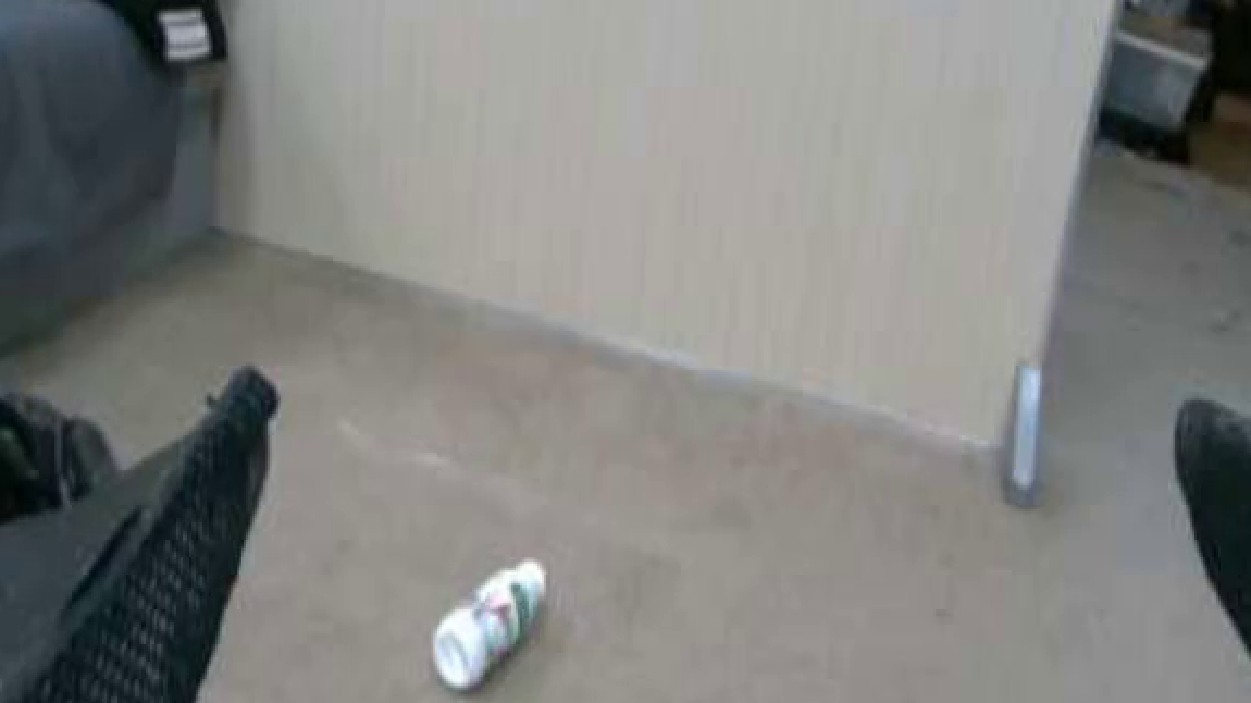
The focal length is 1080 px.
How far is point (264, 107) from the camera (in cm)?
157.0
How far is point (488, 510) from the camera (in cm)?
115.1
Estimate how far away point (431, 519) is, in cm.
111.4
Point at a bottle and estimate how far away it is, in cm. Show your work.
Location: (486, 623)
Endpoints: (437, 676), (545, 568)
Size in the image = √((545 - 437)² + (676 - 568)²) = 153 px
True size ≈ 13.4 cm
Depth = focal length × true size / size in the image = 1080 × 13.4 / 153 = 94.6 cm
